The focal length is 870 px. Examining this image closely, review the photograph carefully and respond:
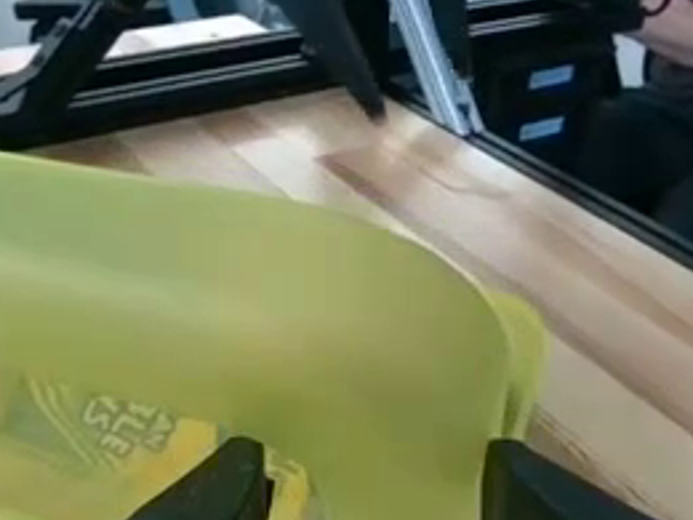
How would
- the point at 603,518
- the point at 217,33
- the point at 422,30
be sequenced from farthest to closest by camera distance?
the point at 217,33, the point at 422,30, the point at 603,518

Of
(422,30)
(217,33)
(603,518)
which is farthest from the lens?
(217,33)

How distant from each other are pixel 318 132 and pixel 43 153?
0.164 meters

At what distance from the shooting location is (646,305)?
0.387 m

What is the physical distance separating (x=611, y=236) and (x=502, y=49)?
26.2cm

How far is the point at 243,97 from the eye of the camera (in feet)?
1.864

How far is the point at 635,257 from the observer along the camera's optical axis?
424mm

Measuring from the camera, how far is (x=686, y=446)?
0.309 m

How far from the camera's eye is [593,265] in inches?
16.34

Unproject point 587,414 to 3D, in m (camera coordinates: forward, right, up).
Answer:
(0.322, 0.090, -0.058)

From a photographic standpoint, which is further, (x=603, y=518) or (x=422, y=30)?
(x=422, y=30)

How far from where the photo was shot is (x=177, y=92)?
1.778ft

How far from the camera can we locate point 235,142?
52.1cm

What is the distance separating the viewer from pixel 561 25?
69.1 centimetres

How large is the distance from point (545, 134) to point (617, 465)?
0.460 m

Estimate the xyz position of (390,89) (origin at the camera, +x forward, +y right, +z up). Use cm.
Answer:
(58.9, 2.9, 11.2)

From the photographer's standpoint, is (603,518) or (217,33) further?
(217,33)

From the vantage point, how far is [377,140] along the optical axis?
1.751 feet

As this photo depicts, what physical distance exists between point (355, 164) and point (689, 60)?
55.7 centimetres

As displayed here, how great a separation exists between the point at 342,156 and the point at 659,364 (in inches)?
8.99

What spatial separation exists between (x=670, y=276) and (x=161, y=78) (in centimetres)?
34.5

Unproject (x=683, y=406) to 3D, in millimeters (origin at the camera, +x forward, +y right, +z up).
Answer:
(329, 128, -56)
